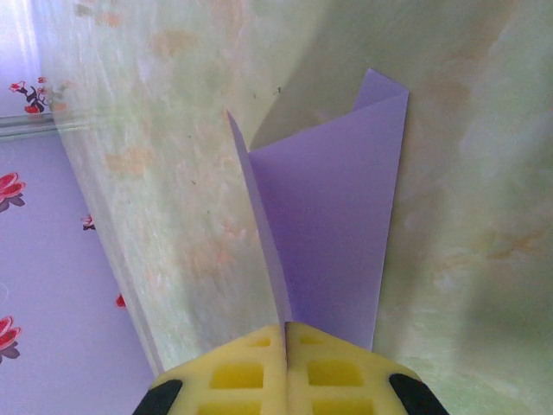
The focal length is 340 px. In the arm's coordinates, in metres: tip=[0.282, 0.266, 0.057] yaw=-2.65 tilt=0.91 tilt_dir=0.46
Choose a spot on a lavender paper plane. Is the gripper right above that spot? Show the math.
Lavender paper plane: pixel (321, 185)
Where the gripper would land: (384, 279)
Gap right in the image ≈ -0.031 m
Gap up in the image ≈ 0.027 m
Image right, in the arm's axes = (cos(yaw), sin(yaw)) = (cos(-2.65), sin(-2.65)) = (-0.882, -0.472)
Image up, in the arm's axes = (-sin(yaw), cos(yaw)) = (0.472, -0.882)
Move = gap right × image right + gap up × image up = -0.031 × (-0.882, -0.472) + 0.027 × (0.472, -0.882) = (0.040, -0.009) m
New position = tip + move = (0.282, 0.266) + (0.040, -0.009) = (0.322, 0.257) m
Distance to move = √(0.040² + (-0.009)²) = 0.041 m
Lined up (within 0.02 m)? 0.041 ≥ 0.02, so no
